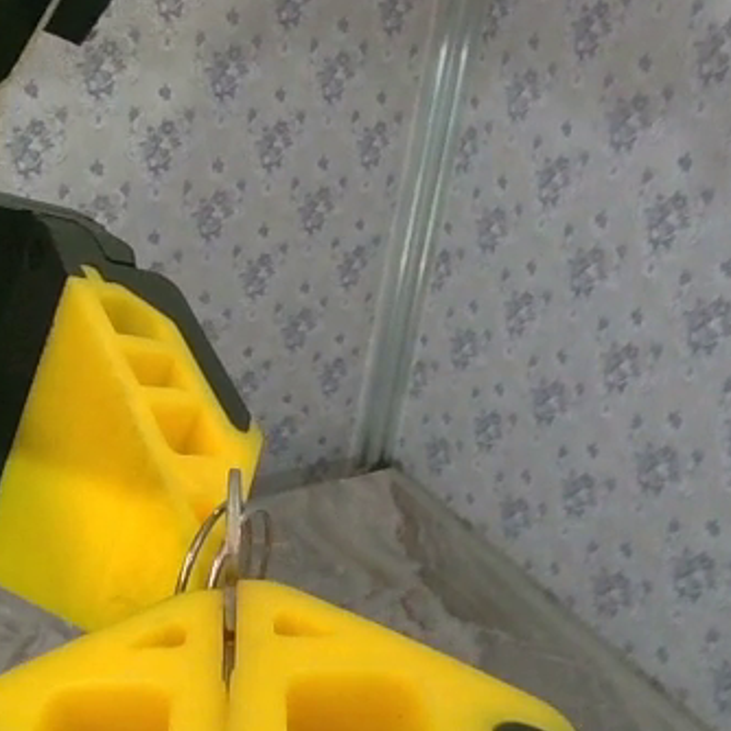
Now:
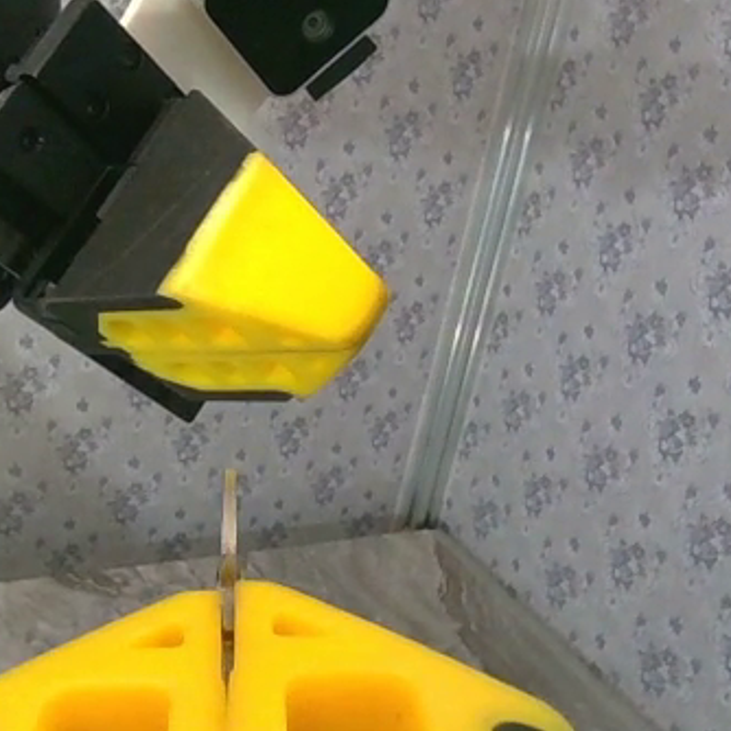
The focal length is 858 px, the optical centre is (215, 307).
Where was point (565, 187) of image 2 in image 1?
[501, 121]
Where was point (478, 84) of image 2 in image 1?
[408, 18]
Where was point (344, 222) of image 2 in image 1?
[280, 172]
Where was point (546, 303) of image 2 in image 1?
[487, 240]
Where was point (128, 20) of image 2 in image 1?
moved
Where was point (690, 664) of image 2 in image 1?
[641, 586]
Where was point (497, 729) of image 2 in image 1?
on the gripper
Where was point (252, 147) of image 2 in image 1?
moved
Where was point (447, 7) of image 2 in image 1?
out of view
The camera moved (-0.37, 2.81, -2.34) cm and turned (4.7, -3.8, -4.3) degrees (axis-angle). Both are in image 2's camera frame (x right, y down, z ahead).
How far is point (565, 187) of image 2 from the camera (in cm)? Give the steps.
Same point in image 1: (501, 121)
Lens distortion: small
Corrected for the turn = (501, 121) rotated by (-4.7, 3.8, 4.3) degrees = (572, 214)
Disparity in y = 214 - 187 = 27 px
Pixels from centre = 214 - 307 = -93 px
Depth = (focal length * move down - pixels from centre * move ahead) / disparity = (858 * 2.81 - (-93) * (-2.34)) / 27 = (2410.98 - 217.62) / 27 = 2193.36 / 27 = 81.2 cm
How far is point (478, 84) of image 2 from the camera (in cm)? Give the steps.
Same point in image 1: (408, 18)
Lens distortion: small
Corrected for the turn = (408, 18) rotated by (-4.7, 3.8, 4.3) degrees = (482, 107)
Disparity in y = 107 - 84 = 23 px
Pixels from centre = 107 - 307 = -200 px
Depth = (focal length * move down - pixels from centre * move ahead) / disparity = (858 * 2.81 - (-200) * (-2.34)) / 23 = (2410.98 - 468) / 23 = 1942.98 / 23 = 84.5 cm
